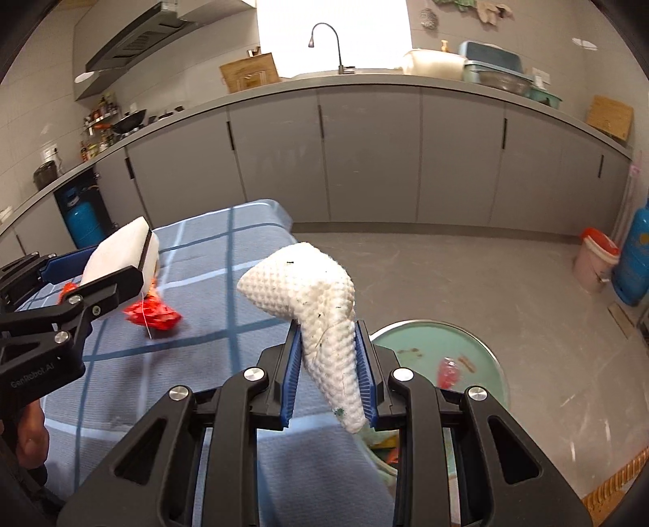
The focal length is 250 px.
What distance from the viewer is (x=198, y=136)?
1007 millimetres

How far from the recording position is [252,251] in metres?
0.33

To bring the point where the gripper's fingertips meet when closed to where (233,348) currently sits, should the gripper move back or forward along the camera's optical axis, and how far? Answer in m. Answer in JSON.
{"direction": "forward", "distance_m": 0.080}

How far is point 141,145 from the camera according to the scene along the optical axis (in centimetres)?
104.5

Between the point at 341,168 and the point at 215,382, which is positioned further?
the point at 341,168

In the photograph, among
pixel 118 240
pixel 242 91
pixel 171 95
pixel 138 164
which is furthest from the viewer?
pixel 171 95

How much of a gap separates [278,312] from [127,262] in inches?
3.61

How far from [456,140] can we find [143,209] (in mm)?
1848

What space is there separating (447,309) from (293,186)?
855 mm

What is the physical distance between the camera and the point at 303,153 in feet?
3.37

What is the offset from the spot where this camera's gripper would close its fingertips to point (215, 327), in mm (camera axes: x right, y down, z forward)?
(-112, 25, 102)

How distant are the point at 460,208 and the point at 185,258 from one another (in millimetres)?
1161

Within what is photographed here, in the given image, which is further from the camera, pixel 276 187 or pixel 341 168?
pixel 276 187

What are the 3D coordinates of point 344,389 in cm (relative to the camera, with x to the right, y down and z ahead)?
(0.8, 5.0, 9.3)

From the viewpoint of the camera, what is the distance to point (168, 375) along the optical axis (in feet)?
0.61

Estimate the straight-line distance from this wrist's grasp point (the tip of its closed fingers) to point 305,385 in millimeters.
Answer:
72

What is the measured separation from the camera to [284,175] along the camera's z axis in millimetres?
1104

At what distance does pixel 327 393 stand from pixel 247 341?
0.455 ft

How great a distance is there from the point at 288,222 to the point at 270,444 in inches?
19.37

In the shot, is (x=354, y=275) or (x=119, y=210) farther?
(x=119, y=210)

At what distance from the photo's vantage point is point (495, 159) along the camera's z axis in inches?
34.17

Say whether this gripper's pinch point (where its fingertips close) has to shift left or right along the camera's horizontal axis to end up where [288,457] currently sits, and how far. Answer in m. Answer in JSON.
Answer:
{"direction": "left", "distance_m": 0.026}

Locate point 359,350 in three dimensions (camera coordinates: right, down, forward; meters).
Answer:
(0.014, 0.034, 0.098)

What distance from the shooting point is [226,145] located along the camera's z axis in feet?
3.38

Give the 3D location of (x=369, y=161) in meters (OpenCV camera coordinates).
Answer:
(0.192, -0.454, 1.006)

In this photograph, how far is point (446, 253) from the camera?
107.3cm

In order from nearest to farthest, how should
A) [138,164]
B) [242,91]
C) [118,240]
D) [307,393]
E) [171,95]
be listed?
[118,240] → [307,393] → [242,91] → [138,164] → [171,95]
